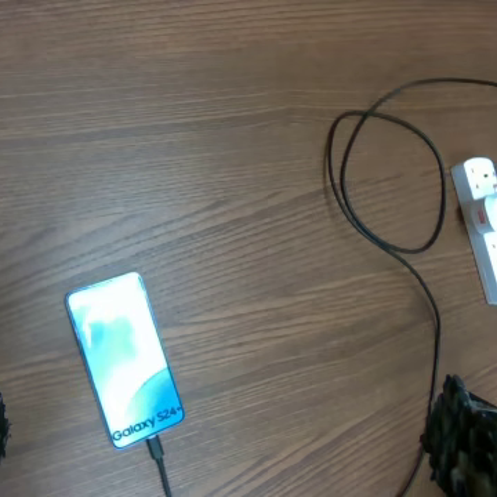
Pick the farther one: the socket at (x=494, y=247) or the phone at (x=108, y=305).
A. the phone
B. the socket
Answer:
B
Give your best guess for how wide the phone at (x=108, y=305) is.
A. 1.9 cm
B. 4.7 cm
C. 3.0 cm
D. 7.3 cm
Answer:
D
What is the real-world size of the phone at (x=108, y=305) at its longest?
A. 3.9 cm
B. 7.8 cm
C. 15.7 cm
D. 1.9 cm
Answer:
C
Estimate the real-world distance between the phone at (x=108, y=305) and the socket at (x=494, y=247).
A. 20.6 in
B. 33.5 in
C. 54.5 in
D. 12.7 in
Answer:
A
